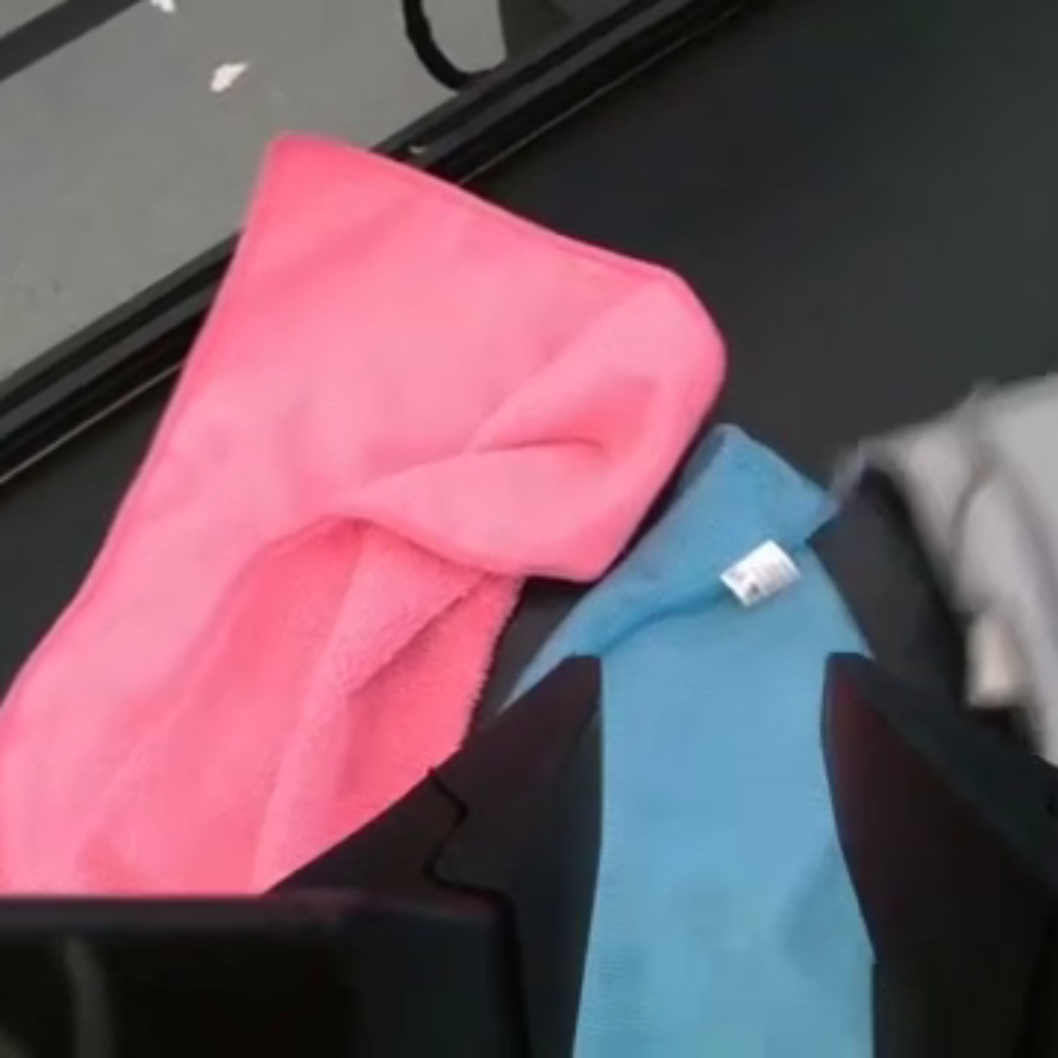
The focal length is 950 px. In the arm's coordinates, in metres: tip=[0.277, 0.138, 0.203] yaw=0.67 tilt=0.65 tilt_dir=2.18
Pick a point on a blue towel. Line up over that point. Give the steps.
Blue towel: at (695, 768)
Going straight down, the gripper lands at: (639, 780)
Offset right in the picture ≈ 0.017 m
Offset up in the picture ≈ 0.004 m
Picture right, in the arm's axes = (cos(yaw), sin(yaw)) = (cos(0.67), sin(0.67)) = (0.784, 0.621)
Picture up, in the arm's axes = (-sin(yaw), cos(yaw)) = (-0.621, 0.784)
Move = offset right × picture right + offset up × picture up = 0.017 × (0.784, 0.621) + 0.004 × (-0.621, 0.784) = (0.011, 0.014) m
Target = tip + move = (0.277, 0.138) + (0.011, 0.014) = (0.288, 0.152) m
Distance to move = √(0.011² + 0.014²) = 0.018 m
Lined up before moving (within 0.02 m)? 0.018 < 0.02, so yes
